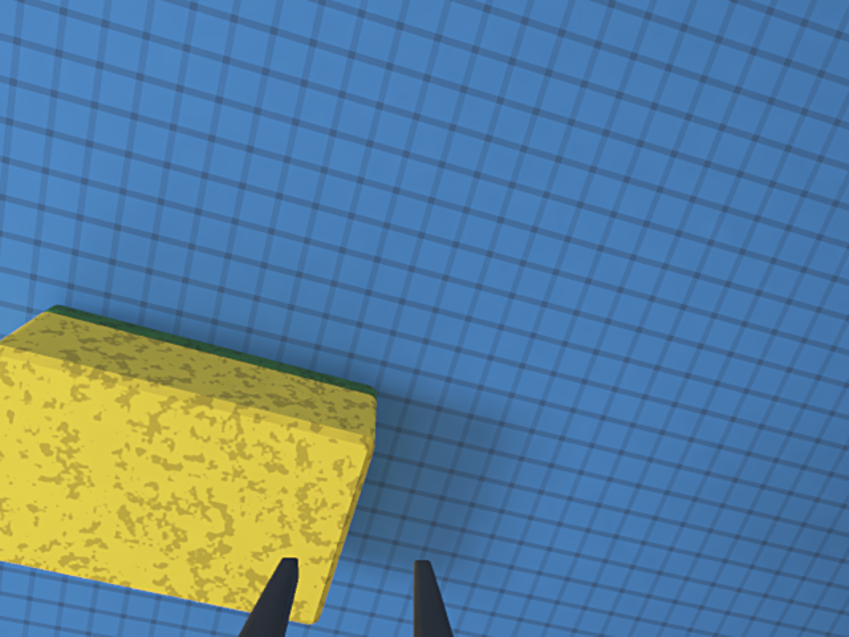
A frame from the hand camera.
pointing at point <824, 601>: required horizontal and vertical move Shift it 16.7 centimeters to the right and 9.3 centimeters down.
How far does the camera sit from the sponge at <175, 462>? 18.8 centimeters.
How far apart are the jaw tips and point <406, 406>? About 8.7 centimeters.
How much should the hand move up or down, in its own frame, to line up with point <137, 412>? Move 1.2 centimeters up.
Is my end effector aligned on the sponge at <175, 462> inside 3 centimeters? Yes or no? No
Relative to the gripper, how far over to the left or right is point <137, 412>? From here, 6.2 centimeters to the left.
